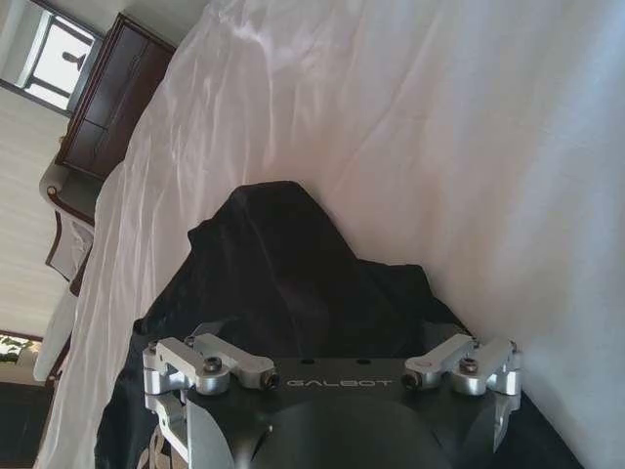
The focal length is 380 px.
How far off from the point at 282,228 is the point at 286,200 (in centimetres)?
3.0

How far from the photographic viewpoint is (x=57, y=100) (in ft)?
9.549

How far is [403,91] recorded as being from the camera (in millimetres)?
272

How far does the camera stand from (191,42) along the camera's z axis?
1217 millimetres

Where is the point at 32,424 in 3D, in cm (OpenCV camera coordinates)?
(-287.1, 194.9, 395.4)

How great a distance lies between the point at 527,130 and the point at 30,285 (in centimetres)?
439.1

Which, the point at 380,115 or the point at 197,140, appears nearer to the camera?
the point at 380,115

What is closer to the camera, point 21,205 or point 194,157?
point 194,157

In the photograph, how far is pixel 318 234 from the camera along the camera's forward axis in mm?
282

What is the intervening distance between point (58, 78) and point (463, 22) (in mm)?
3444

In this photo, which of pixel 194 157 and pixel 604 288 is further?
pixel 194 157

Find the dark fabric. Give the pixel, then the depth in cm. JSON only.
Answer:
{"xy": [282, 264], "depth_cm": 28.9}

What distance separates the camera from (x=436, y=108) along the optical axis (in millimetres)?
241

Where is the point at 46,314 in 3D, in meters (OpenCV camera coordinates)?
(-2.607, 0.761, 3.774)

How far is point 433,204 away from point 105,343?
68.4 cm

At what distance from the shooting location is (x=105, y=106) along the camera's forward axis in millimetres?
2658

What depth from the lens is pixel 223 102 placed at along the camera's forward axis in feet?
2.032

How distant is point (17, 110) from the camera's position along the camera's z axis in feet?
9.449
